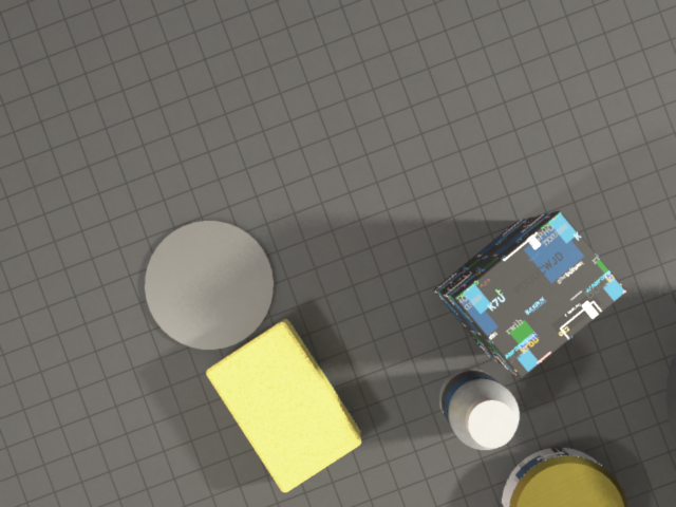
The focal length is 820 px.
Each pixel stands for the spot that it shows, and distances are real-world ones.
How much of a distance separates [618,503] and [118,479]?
1.190 ft

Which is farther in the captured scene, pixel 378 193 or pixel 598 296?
pixel 378 193

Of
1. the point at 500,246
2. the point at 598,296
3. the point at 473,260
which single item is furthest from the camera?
the point at 473,260

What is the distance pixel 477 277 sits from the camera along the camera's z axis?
49.1 cm

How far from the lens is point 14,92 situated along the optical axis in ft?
2.026

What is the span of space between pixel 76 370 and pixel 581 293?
0.370 m

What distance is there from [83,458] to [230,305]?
160 millimetres

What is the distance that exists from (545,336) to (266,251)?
22.4 centimetres

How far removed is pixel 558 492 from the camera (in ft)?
1.885

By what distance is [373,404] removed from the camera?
2.008ft

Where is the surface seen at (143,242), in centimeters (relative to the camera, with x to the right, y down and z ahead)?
(-14.6, -0.8, 61.5)

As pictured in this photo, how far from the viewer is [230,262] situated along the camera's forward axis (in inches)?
24.02

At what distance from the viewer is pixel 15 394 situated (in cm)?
61.6

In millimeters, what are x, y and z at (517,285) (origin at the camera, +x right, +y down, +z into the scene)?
(106, 19, 486)

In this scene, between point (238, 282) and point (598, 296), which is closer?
point (598, 296)

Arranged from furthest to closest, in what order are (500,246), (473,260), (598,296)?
(473,260) > (500,246) > (598,296)

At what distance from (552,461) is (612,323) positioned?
112 millimetres

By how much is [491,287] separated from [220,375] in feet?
0.674

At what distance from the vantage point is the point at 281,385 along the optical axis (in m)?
0.574

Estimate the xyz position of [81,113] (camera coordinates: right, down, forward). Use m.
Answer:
(-0.193, -0.105, 0.617)

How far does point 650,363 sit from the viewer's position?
23.99 inches

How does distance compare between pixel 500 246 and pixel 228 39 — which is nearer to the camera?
pixel 500 246

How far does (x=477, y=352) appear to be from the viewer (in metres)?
0.611
